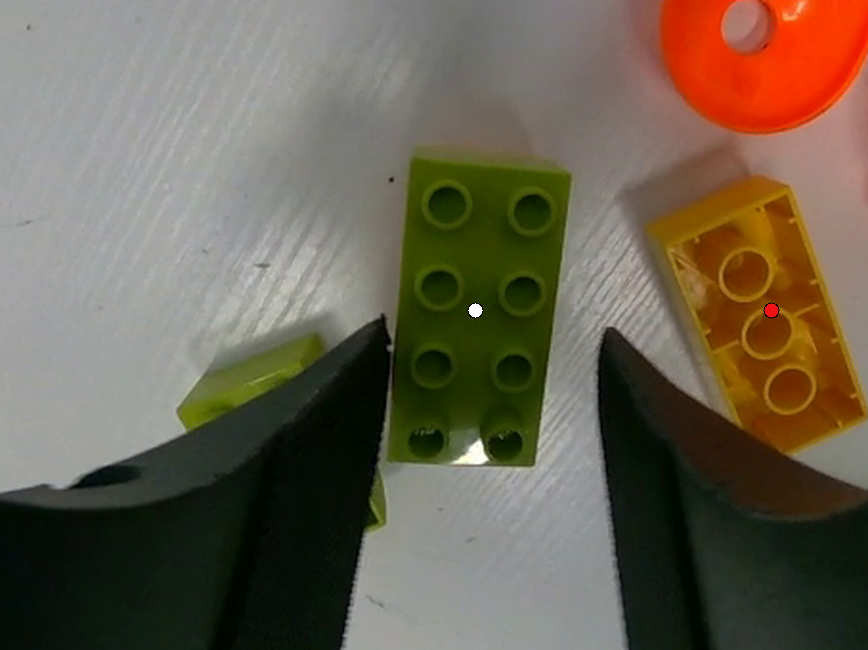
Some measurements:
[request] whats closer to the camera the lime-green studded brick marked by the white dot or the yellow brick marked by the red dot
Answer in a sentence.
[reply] The nearer to the camera, of the lime-green studded brick marked by the white dot and the yellow brick marked by the red dot, is the lime-green studded brick.
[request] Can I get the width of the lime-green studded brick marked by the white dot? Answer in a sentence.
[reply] The true width of the lime-green studded brick marked by the white dot is 3.0 centimeters.
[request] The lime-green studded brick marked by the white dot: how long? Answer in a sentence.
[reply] Taking its longest dimension, the lime-green studded brick marked by the white dot measures about 6.2 centimeters.
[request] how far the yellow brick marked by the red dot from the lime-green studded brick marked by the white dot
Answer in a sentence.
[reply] The Euclidean distance from the yellow brick marked by the red dot to the lime-green studded brick marked by the white dot measures 7.3 centimeters.
